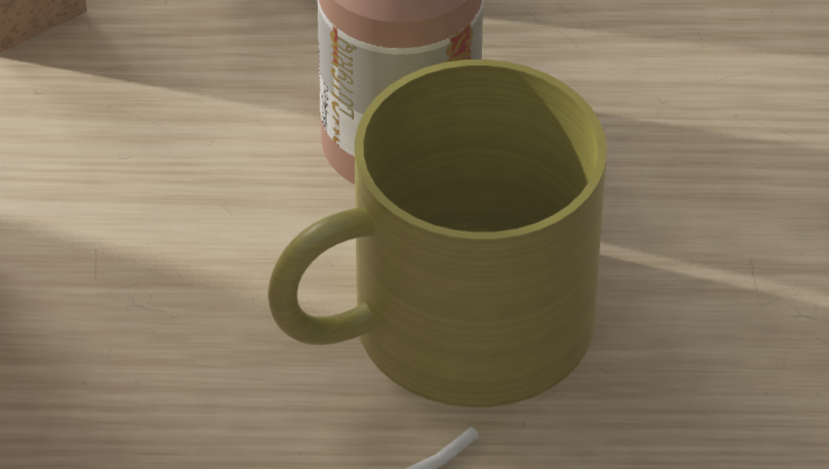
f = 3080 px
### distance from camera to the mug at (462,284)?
1018 millimetres

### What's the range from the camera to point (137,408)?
1063 millimetres

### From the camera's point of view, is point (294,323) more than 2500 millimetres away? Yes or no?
no

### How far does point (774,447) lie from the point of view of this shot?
1052 millimetres

